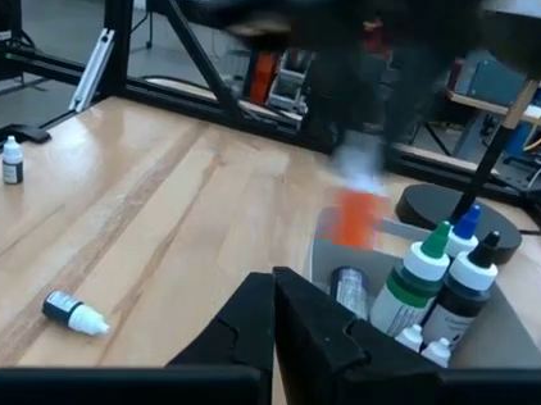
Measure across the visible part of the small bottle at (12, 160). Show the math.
Physical size ≈ 4.8 cm
Endpoints: (12, 136), (12, 183)
Size in pixels = 183 - 136 = 47 px
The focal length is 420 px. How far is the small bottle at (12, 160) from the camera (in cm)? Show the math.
Depth = focal length * physical size / size in pixels = 420 * 4.8 / 47 = 42.9 cm
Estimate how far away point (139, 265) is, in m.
0.362
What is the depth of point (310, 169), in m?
0.621
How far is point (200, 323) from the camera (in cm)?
31.8
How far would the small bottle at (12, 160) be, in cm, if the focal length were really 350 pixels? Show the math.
Depth = focal length * physical size / size in pixels = 350 * 4.8 / 47 = 35.7 cm
